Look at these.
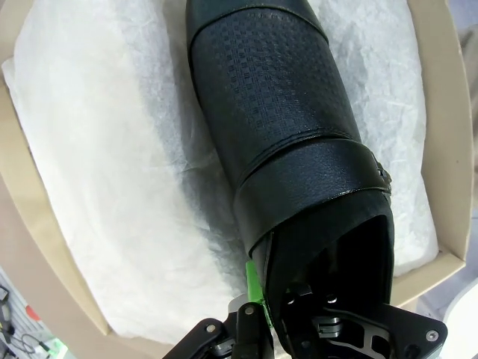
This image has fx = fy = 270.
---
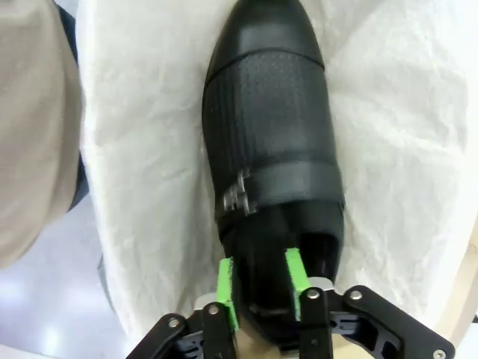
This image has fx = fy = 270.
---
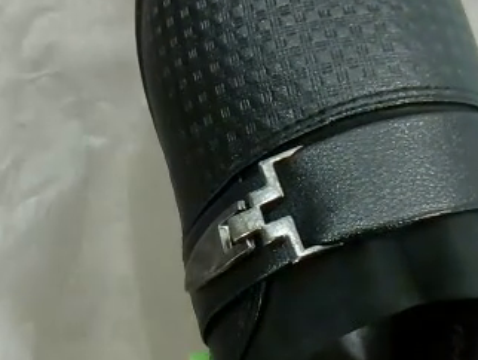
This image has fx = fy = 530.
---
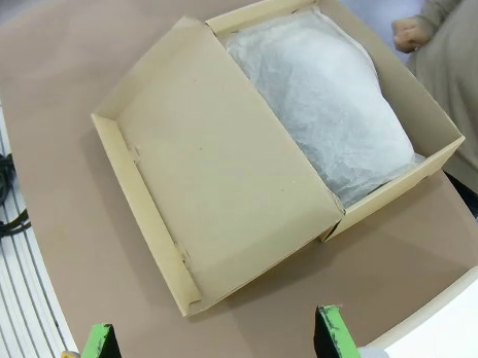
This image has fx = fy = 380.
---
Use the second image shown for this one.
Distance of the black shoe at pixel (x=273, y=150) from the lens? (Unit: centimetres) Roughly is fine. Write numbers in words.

Fourteen centimetres

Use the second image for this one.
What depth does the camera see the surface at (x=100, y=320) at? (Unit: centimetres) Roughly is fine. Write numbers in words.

One hundred twenty-four centimetres

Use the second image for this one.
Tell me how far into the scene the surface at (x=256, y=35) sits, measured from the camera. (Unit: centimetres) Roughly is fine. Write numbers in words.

Fourteen centimetres

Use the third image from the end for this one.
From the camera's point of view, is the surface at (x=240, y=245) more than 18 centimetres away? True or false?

False

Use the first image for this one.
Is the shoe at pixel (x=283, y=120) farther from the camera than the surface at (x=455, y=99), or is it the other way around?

The surface at (x=455, y=99)

